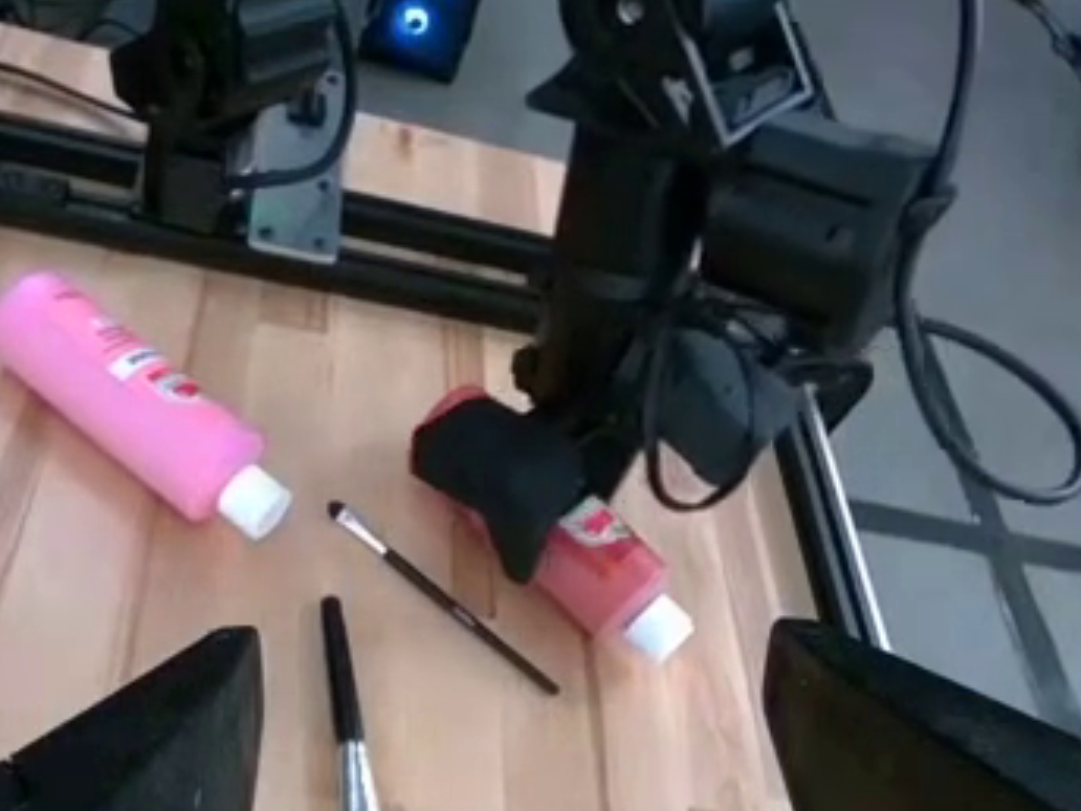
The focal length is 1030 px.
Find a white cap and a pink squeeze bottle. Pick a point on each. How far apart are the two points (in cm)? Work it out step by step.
White cap: at (252, 501), depth ≈ 45.6 cm
Pink squeeze bottle: at (136, 403), depth ≈ 45.6 cm
Difference across the image ≈ 6.7 cm
Depth difference = 45.6 − 45.6 = 0.0 cm
Distance = √(difference across the image² + depth difference²) = √(6.7² + 0.0²) = 6.7 cm
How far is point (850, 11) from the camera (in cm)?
329.6
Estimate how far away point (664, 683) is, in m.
0.499
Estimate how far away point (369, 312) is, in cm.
59.2
